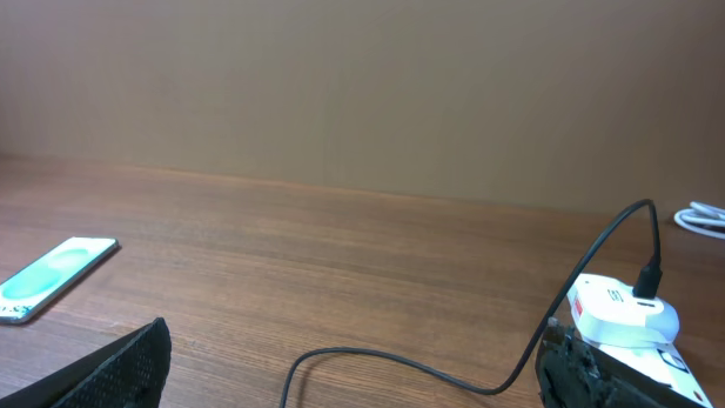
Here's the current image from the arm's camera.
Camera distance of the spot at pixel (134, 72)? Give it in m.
Depth: 0.649 meters.

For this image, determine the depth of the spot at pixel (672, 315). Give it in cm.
Looks like 29.9 centimeters.

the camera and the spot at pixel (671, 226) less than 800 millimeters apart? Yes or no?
yes

